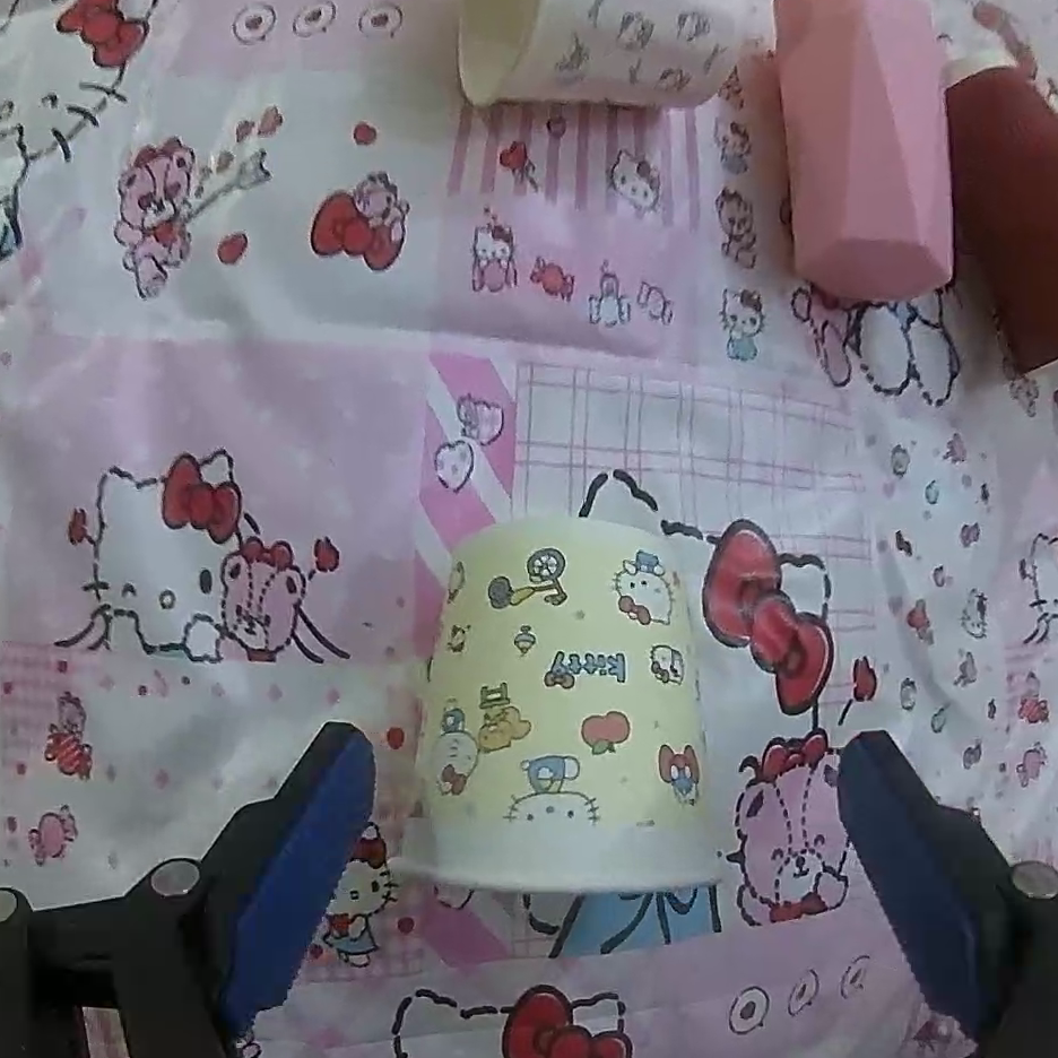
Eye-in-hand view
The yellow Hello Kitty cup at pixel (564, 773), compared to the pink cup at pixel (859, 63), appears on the left side in the image.
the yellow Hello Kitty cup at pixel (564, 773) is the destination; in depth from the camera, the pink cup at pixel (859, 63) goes closer
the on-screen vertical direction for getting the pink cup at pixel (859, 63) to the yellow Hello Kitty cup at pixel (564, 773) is down
